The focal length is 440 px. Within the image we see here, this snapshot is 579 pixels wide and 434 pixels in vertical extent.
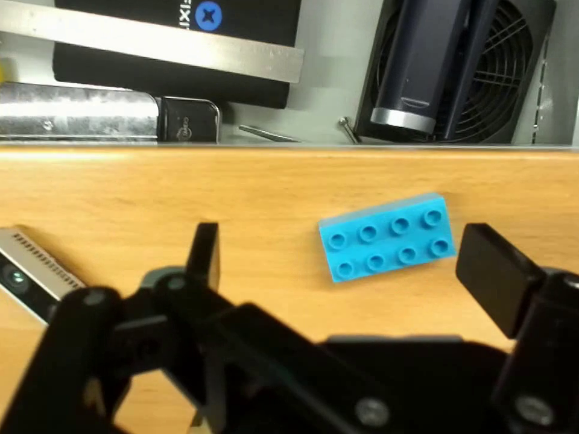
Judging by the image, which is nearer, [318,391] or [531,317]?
[318,391]

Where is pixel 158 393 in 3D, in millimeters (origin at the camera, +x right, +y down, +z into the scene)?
(-85, 114, 281)

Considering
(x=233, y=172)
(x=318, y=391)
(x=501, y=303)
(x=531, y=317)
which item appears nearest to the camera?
(x=318, y=391)

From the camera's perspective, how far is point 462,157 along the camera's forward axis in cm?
24.2

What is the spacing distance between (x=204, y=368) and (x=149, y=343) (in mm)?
21

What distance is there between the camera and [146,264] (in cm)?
26.2

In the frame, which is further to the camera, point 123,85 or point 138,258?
point 123,85

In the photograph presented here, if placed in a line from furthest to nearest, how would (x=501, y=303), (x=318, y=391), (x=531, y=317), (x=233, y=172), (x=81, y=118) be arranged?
(x=81, y=118)
(x=233, y=172)
(x=501, y=303)
(x=531, y=317)
(x=318, y=391)

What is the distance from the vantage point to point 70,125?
36.5cm

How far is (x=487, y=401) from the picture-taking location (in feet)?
0.253

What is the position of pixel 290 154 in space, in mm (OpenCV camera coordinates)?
(0, -35, 246)

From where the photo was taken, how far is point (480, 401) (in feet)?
0.261

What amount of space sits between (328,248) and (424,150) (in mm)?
75

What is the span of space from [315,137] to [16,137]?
26.0cm

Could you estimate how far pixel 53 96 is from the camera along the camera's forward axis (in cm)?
36.5

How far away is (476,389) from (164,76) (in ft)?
1.126

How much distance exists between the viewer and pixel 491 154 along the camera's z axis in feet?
0.796

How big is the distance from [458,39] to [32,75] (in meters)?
0.362

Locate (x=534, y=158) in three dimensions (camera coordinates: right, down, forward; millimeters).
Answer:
(128, -31, 241)

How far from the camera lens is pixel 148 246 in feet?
0.850

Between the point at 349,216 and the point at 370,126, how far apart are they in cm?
15.1

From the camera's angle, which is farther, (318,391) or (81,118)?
(81,118)

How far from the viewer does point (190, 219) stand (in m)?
0.255
